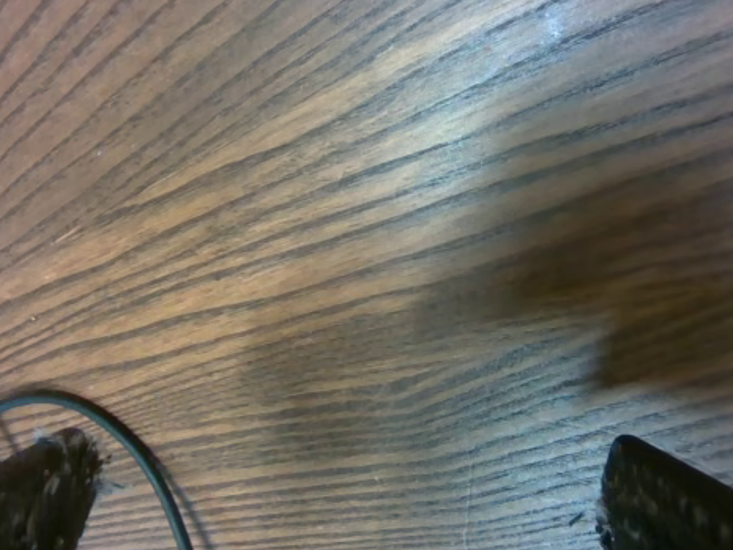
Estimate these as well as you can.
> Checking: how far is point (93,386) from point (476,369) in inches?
roughly 5.0 inches
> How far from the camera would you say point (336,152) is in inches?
roughly 4.8 inches
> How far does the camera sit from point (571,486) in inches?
roughly 4.8 inches
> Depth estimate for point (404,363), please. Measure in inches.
roughly 5.1 inches
